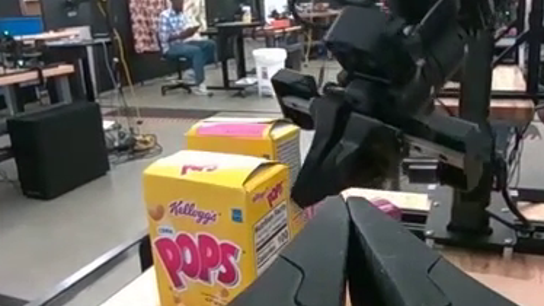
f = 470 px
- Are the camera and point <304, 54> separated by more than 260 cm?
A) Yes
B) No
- A
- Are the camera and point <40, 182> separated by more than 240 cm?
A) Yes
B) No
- A
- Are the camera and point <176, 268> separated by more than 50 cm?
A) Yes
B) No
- B
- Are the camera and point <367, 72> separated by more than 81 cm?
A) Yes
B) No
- B
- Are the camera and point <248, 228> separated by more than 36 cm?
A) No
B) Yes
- A
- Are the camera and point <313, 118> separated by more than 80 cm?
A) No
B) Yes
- A
